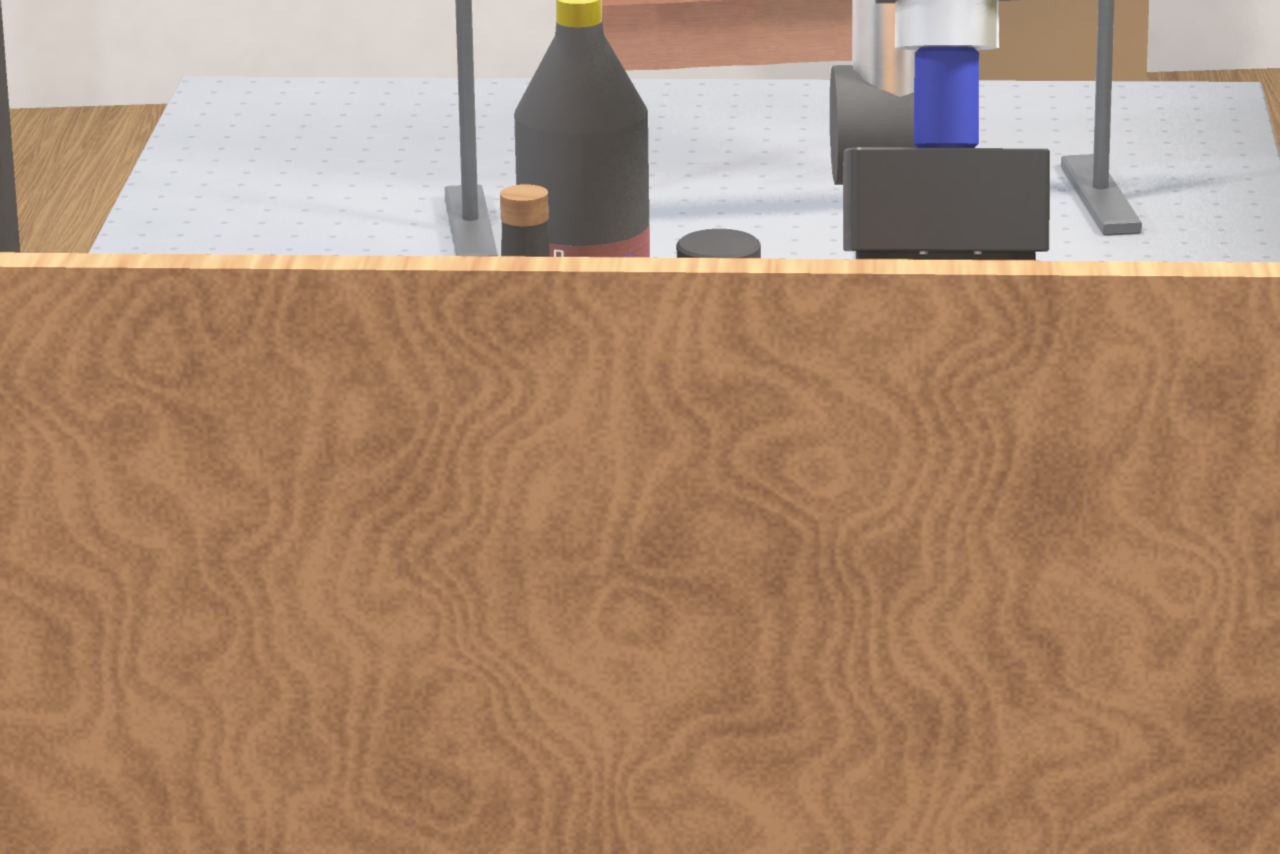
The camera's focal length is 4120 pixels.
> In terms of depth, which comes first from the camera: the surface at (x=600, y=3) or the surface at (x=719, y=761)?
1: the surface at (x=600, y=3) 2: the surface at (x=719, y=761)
2
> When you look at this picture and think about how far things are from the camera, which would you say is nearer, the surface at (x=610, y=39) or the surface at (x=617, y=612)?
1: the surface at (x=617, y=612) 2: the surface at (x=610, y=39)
1
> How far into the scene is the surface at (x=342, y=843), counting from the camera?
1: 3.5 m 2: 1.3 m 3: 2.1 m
3
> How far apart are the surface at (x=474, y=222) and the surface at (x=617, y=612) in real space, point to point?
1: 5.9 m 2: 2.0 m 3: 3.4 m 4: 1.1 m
4
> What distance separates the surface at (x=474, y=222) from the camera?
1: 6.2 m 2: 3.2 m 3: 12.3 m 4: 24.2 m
2
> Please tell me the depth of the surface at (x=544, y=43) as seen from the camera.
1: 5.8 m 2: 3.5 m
1
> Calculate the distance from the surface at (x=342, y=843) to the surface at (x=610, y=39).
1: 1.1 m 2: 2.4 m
1
